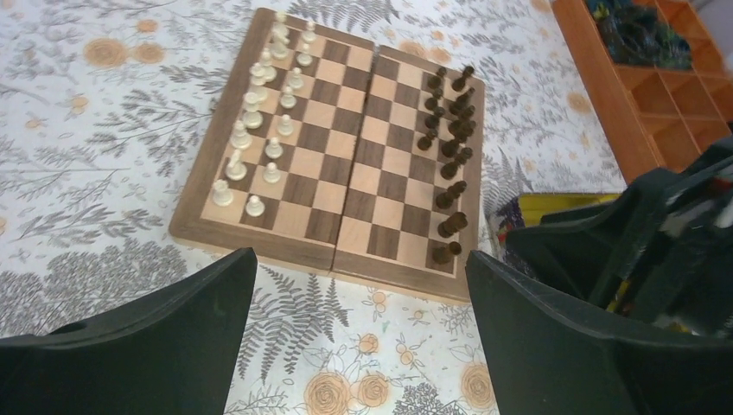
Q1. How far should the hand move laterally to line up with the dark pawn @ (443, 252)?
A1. Best guess: 0.073 m to the right.

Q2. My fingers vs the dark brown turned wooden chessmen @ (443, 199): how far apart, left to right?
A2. 0.079 m to the right, more or less.

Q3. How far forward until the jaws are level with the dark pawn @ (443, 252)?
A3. 0.113 m.

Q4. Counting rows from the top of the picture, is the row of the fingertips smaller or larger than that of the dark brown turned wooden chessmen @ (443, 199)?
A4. The row number is larger for the fingertips.

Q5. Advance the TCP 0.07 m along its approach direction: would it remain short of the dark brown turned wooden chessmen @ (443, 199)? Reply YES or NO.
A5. YES.

